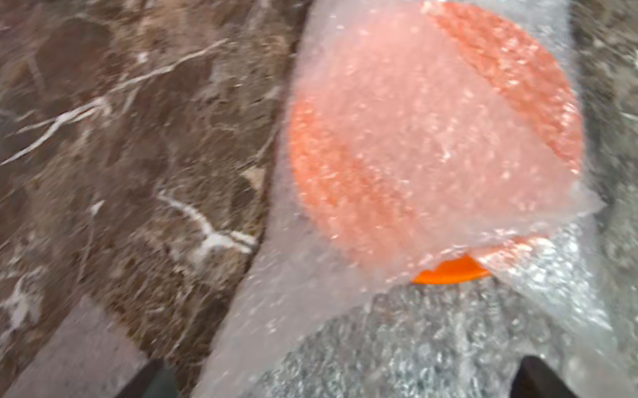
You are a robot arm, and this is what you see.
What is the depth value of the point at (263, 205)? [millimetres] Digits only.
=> 277
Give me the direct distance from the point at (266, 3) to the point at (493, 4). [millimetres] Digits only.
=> 154
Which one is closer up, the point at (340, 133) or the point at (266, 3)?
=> point at (340, 133)
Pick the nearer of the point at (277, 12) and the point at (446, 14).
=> point at (446, 14)
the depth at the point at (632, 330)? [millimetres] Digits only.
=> 217
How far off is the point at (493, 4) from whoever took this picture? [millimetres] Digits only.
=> 257
